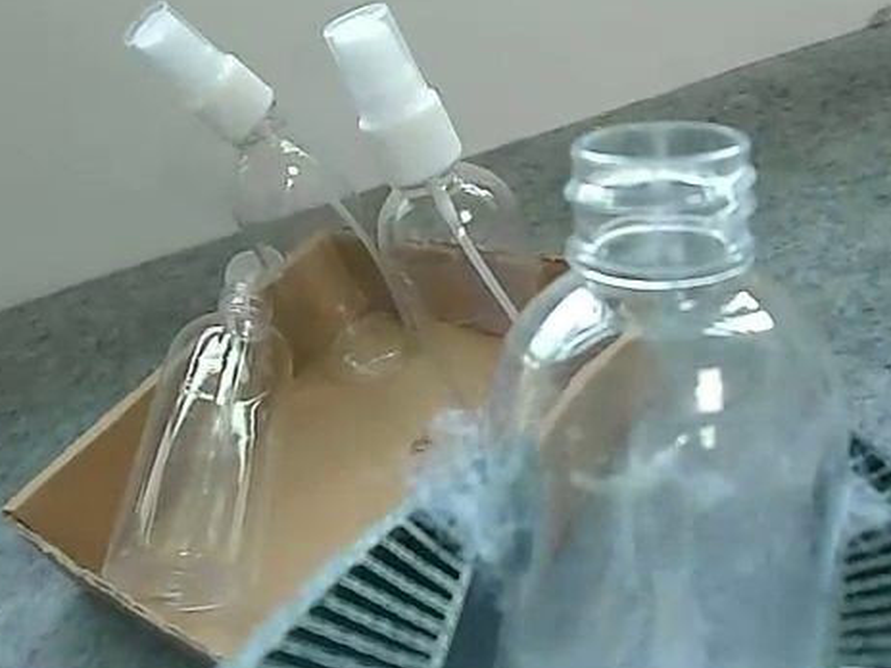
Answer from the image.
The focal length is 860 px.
dist the bottle seen at (192,515) to the cardboard box seen at (350,432), in centimetres? Answer in a sentence. The Euclidean distance from the bottle seen at (192,515) to the cardboard box seen at (350,432) measures 5.7 cm.
What does the bottle seen at (192,515) measure across, in centimetres? Answer in a sentence. A grasp on the bottle seen at (192,515) requires a jaw opening of about 4.2 cm.
I want to know how far the cardboard box seen at (350,432) is from the camera. Report lengths in centimetres. Answer in a sentence. The camera sees the cardboard box seen at (350,432) at a depth of 31.2 cm.
From end to end, how long is the bottle seen at (192,515), in centimetres? Answer in a sentence. The longest side of the bottle seen at (192,515) is approximately 11.9 cm.
